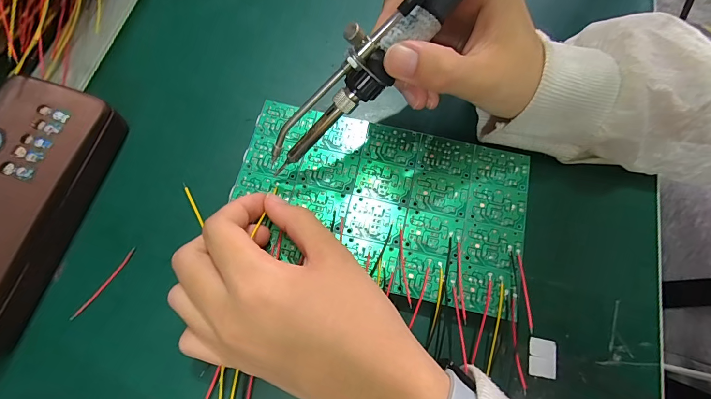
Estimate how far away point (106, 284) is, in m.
0.203
